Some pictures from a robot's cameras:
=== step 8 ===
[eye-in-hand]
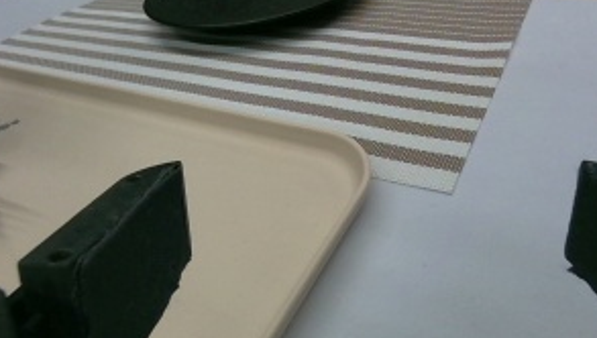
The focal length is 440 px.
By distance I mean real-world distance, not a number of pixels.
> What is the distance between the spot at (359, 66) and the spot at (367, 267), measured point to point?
The distance is about 16.3 cm.
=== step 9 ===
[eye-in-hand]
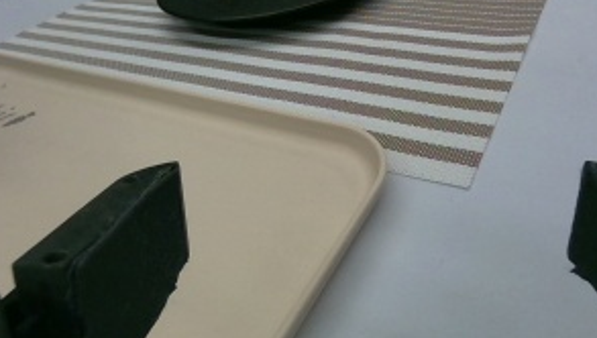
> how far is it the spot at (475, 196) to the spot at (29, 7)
Just about 54.2 cm.
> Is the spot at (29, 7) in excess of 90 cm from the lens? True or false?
False
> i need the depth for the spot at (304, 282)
About 16.8 cm.
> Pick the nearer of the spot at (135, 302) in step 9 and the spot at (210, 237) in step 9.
The spot at (135, 302) in step 9 is closest.
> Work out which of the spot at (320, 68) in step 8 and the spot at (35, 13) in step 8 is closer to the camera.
The spot at (320, 68) in step 8 sits closer.
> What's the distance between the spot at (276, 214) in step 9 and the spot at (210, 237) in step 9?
My estimate is 2.9 cm.
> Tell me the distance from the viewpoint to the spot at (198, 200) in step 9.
Somewhere near 21.3 cm.
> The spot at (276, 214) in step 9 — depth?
Its depth is about 19.6 cm.
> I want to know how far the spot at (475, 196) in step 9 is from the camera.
Approximately 18.6 cm.
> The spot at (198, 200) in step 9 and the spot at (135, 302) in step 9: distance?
Around 13.5 cm, point to point.
